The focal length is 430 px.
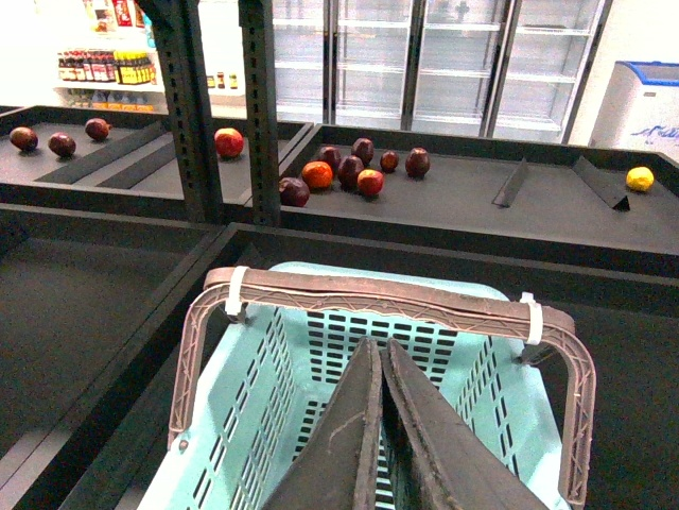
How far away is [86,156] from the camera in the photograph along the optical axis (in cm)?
129.4

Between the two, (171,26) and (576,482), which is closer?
(576,482)

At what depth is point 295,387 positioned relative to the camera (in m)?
0.573

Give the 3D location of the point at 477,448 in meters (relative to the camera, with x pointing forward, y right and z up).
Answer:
(0.065, 0.021, -0.029)

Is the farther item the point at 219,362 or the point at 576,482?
the point at 219,362

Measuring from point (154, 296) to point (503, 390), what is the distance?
51.6 cm

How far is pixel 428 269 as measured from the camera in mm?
808

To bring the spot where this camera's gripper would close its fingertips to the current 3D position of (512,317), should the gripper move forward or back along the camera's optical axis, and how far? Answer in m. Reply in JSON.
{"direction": "forward", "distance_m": 0.179}

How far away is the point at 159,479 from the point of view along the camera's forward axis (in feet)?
0.955

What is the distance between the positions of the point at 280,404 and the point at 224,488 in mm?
153

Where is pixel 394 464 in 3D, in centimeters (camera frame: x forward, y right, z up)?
(8.2, 1.1, -4.0)

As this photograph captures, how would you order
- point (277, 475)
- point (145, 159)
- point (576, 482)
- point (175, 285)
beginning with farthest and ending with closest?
point (145, 159)
point (175, 285)
point (277, 475)
point (576, 482)

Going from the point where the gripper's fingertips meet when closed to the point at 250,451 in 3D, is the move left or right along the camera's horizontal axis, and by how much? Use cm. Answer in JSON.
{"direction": "left", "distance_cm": 9.8}

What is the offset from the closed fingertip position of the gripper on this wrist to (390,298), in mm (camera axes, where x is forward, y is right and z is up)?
(186, 26, -4)

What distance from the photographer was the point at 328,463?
0.201ft

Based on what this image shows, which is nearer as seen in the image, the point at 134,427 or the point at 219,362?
the point at 219,362

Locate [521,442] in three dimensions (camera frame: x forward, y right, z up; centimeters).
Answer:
(34.3, 14.9, -14.9)

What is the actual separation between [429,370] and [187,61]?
64.9 centimetres

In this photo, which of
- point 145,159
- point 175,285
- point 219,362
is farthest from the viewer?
point 145,159

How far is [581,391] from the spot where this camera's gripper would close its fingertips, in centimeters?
23.5

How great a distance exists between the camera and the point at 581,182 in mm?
1338

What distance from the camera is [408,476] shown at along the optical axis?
7.2 cm

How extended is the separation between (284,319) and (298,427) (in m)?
0.141

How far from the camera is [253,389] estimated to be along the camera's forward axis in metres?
0.428

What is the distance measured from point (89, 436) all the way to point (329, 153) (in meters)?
1.004

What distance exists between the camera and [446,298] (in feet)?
0.944

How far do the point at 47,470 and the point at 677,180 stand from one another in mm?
1622
